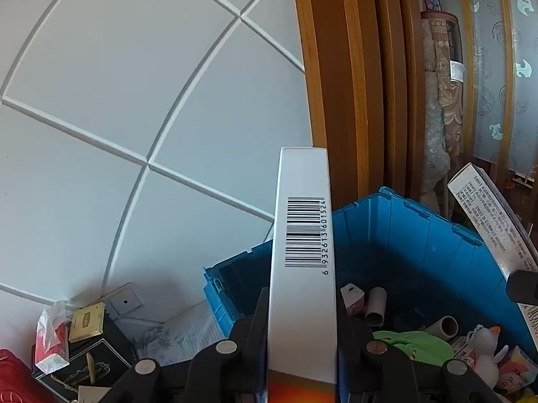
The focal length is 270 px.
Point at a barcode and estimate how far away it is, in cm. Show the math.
Pixel: (304, 231)
Opposite edges: (286, 232), (327, 232)
Apparent size = 327 - 286 = 41 px
Physical size ~ 1.8 cm
Depth = focal length * physical size / apparent size = 270 * 1.8 / 41 = 11.9 cm
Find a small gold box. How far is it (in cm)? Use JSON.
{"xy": [88, 321], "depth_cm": 45.5}
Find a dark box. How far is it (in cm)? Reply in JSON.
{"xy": [95, 363], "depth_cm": 43.7}
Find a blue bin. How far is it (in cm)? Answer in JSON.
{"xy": [421, 248], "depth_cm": 49.9}
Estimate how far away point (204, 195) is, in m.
0.646
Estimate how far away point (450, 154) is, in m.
1.062
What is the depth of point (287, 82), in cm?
65.6
